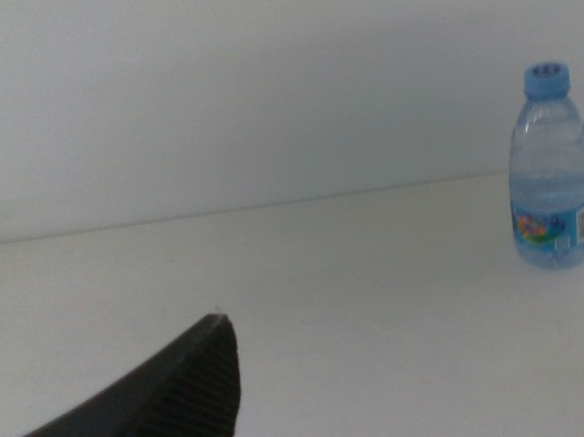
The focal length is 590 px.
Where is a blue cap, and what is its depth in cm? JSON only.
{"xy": [547, 75], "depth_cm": 42.8}
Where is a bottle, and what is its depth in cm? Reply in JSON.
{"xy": [550, 173], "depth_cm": 45.5}
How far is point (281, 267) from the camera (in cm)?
57.0
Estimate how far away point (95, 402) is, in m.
0.083
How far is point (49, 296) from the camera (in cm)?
60.2
